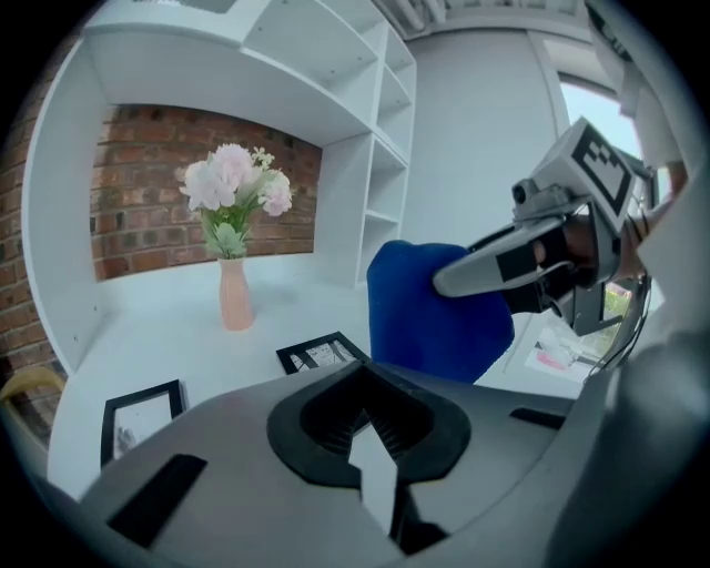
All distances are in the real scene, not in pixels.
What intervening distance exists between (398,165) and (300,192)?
422mm

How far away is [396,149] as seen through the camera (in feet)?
1.697

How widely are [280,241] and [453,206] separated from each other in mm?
934

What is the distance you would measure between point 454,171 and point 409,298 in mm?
1071

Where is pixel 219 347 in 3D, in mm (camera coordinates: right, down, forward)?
(-222, 106, 212)

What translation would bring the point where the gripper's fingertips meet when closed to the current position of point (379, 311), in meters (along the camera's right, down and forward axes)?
(0.011, -0.028, 0.032)

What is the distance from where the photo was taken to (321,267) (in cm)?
63.8

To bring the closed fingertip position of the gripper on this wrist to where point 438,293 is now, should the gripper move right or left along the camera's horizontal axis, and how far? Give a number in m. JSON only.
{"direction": "right", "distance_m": 0.058}

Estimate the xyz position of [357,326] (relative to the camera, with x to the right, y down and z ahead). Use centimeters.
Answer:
(0.0, 9.3, 33.4)

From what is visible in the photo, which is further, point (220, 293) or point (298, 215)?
point (298, 215)

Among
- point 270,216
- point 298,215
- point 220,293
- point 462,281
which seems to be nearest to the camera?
point 462,281

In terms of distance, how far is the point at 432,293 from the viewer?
12.9 cm

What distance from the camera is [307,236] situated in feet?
2.328

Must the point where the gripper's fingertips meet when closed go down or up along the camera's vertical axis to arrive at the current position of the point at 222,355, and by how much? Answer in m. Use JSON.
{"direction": "down", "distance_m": 0.059}

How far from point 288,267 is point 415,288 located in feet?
1.795

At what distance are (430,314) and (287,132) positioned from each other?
66.0cm

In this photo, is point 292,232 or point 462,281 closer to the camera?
point 462,281

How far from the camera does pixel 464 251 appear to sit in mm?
128

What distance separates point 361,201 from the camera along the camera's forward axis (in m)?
0.477

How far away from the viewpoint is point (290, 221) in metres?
0.619

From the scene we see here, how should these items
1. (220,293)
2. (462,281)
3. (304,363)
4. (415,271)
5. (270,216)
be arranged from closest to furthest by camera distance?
(462,281) < (415,271) < (304,363) < (220,293) < (270,216)

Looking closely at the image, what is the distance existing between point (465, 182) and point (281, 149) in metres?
0.948

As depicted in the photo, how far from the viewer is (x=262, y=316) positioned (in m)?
0.320

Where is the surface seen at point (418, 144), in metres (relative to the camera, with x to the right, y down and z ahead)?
(0.387, -0.871, 0.852)

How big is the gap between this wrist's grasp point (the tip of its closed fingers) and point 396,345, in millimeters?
32

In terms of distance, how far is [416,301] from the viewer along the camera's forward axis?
0.432 ft
